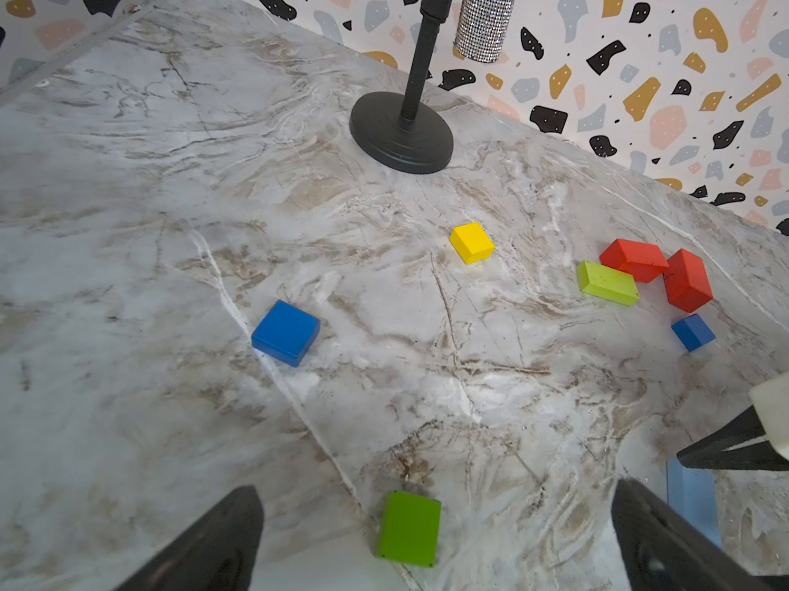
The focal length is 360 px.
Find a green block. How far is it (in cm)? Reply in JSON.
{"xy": [409, 542], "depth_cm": 18.6}
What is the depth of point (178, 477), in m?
0.181
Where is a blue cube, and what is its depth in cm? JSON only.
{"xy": [285, 333], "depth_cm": 22.2}
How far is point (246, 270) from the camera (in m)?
0.252
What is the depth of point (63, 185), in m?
0.241
